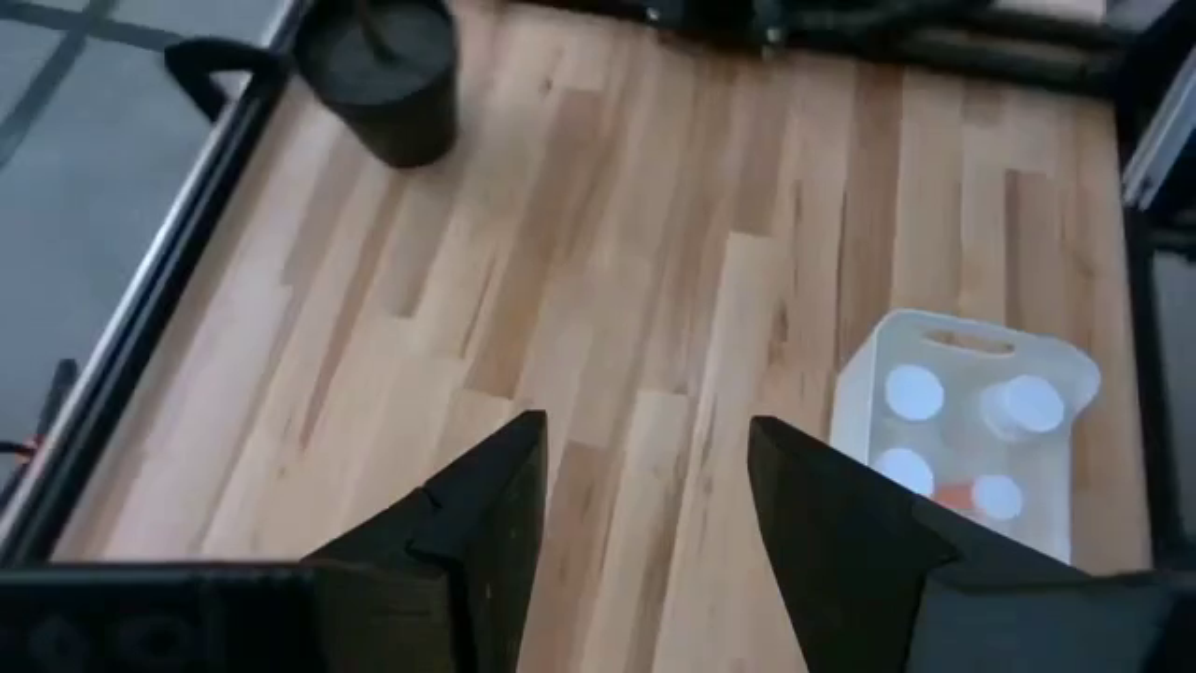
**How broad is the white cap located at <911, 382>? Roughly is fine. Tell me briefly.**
Around 0.04 meters, I'd say.

